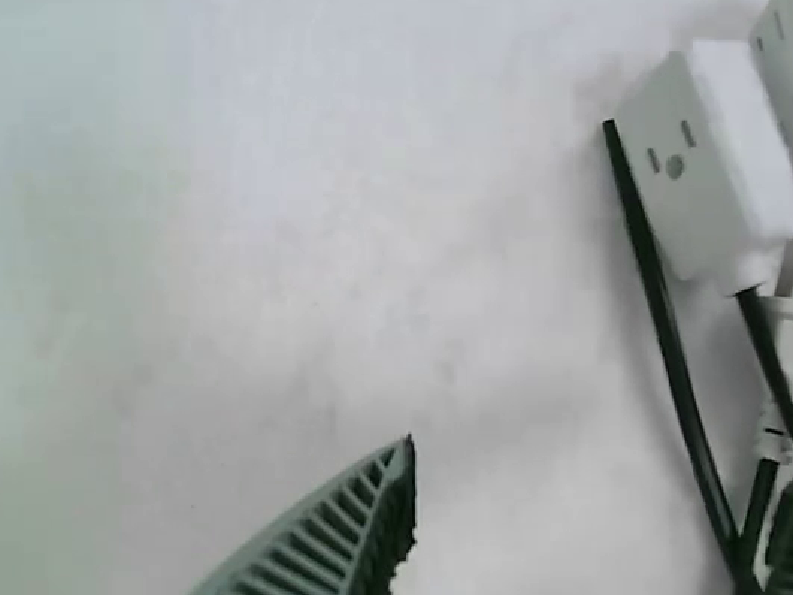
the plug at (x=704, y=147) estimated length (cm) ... 5.1
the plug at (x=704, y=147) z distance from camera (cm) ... 13.8
